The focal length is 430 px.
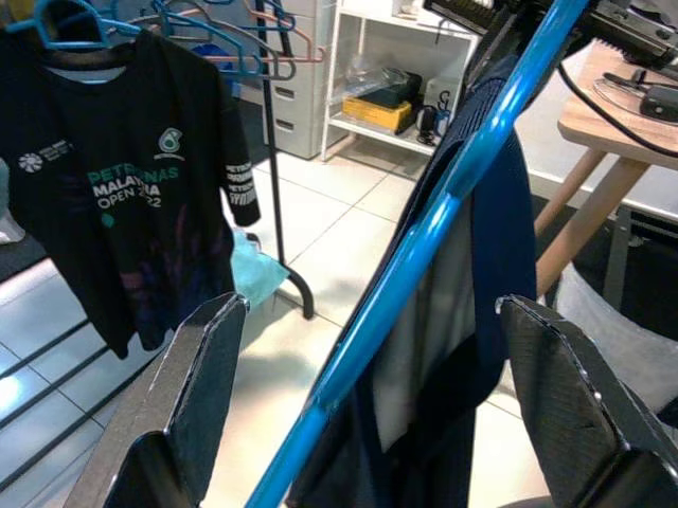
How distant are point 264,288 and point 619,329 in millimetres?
833

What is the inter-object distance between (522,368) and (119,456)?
0.08 metres

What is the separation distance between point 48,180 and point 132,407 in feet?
2.21

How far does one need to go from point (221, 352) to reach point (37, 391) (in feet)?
3.74

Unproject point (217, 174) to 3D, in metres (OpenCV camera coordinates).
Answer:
(-0.207, -0.130, 0.728)

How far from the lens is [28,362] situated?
1012 mm

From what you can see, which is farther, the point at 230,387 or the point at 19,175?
the point at 19,175

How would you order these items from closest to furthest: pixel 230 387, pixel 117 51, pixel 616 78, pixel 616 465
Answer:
pixel 616 465 < pixel 230 387 < pixel 117 51 < pixel 616 78

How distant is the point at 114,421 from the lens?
0.225 ft

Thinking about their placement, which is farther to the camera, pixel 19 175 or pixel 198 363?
pixel 19 175

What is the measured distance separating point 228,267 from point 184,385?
791 millimetres

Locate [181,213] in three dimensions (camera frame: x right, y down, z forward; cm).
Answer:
(-27.4, -6.5, 74.3)

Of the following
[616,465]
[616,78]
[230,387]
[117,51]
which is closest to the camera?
[616,465]

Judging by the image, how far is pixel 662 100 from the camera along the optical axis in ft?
2.16

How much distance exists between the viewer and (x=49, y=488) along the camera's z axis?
0.83 meters

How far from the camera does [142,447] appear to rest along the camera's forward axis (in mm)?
64

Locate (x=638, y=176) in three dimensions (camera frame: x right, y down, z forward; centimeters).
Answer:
(47.4, -11.8, 67.3)

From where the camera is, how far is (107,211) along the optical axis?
671 millimetres

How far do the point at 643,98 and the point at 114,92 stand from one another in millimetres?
801

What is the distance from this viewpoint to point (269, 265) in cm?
110.1

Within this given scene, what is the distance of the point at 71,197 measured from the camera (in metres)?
0.64

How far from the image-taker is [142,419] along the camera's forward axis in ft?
0.22

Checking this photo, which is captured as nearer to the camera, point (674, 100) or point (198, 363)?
point (198, 363)
